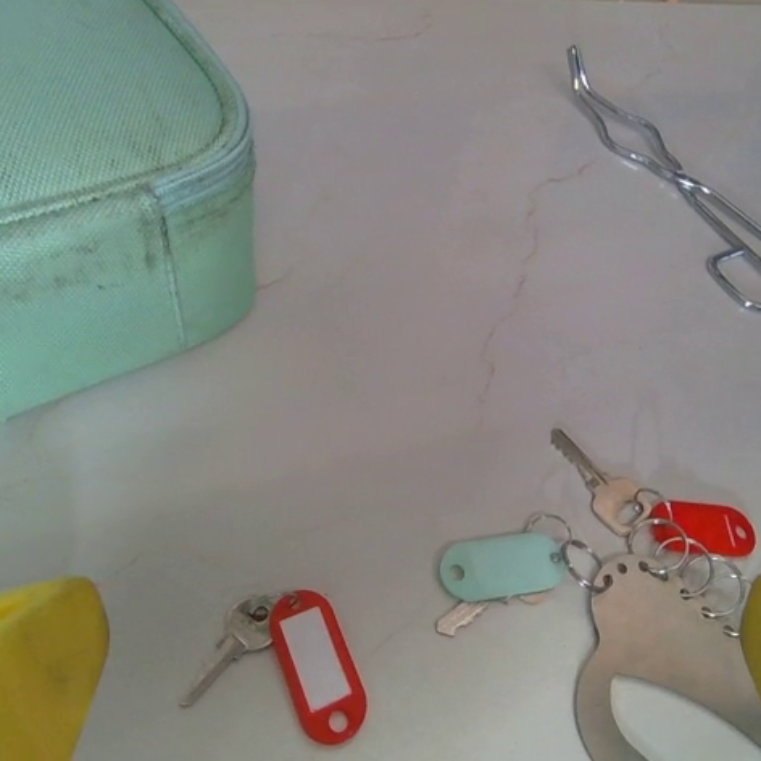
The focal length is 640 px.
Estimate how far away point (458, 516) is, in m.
0.25
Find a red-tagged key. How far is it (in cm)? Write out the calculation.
Position in the image: (326, 692)
Edge pixels: (286, 678), (351, 655)
Apparent size = sqrt((351 - 286)^2 + (678 - 655)^2) = 69 px
Real size ≈ 2.2 cm
Depth = focal length * real size / apparent size = 640 * 2.2 / 69 = 20.4 cm
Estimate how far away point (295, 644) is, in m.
0.21
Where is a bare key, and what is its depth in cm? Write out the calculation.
Position in the image: (613, 494)
Edge pixels: (552, 435), (636, 519)
Apparent size = sqrt((636 - 552)^2 + (519 - 435)^2) = 119 px
Real size ≈ 4.9 cm
Depth = focal length * real size / apparent size = 640 * 4.9 / 119 = 26.4 cm
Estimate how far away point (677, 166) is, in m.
0.42
